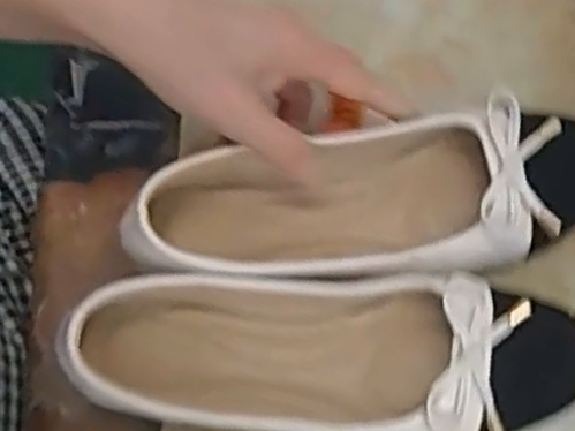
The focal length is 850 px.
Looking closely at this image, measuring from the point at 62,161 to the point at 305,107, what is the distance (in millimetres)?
145

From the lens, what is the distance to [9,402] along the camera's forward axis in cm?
46.2

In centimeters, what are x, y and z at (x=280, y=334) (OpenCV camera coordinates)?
(-0.3, 5.9, 42.1)

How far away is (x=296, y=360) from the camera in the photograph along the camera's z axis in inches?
16.47

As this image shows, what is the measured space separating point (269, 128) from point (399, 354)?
129 mm

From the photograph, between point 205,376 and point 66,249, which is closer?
point 205,376

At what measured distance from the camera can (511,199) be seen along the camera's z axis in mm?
412

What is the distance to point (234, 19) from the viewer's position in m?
0.39

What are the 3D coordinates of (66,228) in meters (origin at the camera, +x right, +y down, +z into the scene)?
(-0.121, 0.007, 0.473)

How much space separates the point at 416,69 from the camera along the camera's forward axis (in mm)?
497

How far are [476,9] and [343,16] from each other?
7.9cm

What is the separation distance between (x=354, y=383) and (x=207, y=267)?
9.5cm

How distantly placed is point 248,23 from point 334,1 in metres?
0.13

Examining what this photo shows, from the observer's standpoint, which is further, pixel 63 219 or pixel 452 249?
pixel 63 219

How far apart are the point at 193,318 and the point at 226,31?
13.9 centimetres

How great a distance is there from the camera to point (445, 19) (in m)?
0.50

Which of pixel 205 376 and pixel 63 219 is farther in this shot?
pixel 63 219

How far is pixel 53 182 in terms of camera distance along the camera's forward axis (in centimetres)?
47.8

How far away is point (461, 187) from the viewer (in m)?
0.45

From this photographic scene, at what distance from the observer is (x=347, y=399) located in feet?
1.35

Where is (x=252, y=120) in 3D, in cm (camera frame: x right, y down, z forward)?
(-1.6, -4.4, 39.2)
